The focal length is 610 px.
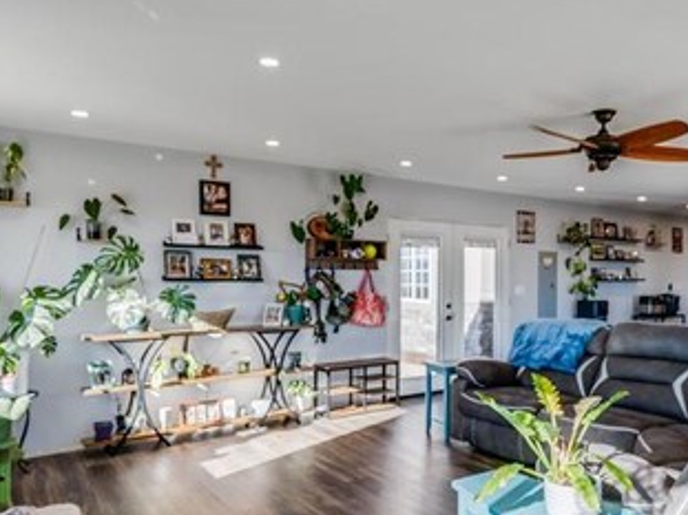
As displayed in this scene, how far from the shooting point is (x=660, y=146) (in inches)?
151

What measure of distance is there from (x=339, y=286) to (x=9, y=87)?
3.18m

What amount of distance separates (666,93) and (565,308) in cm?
503

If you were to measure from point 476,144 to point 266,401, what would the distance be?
3.03 metres

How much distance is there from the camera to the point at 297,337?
621 centimetres

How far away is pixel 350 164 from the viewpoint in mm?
5987

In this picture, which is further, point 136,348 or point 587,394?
point 136,348

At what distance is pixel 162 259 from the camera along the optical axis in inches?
223

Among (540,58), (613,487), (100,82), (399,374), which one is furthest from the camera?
(399,374)

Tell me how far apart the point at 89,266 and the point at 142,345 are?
0.81 metres

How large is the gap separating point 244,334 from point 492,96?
3348 mm

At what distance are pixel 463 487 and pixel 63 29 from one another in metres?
2.67

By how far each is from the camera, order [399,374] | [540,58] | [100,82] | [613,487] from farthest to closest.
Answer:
1. [399,374]
2. [100,82]
3. [540,58]
4. [613,487]

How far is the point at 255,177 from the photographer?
6.06 metres

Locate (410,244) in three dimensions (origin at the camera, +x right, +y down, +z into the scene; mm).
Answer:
(787, -144, 6863)

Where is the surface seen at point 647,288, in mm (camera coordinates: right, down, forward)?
(4832, 489, 8942)

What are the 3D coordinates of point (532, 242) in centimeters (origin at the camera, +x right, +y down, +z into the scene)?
(249, -20, 769)

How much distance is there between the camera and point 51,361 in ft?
17.4

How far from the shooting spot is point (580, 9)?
96.1 inches

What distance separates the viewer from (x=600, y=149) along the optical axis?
11.9 feet

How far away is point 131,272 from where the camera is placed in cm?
545

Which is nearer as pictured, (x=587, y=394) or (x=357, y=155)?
(x=587, y=394)
